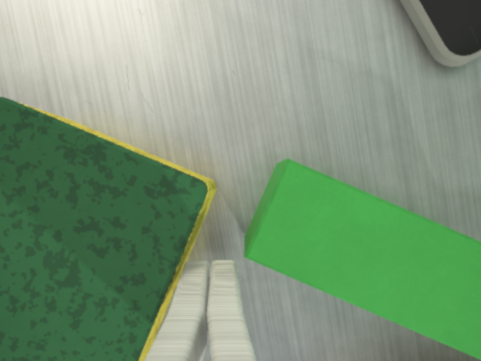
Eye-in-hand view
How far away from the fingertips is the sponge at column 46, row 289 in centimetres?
5.3
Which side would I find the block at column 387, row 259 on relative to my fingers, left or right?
right
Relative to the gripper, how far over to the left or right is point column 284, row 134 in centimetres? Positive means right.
+2.9
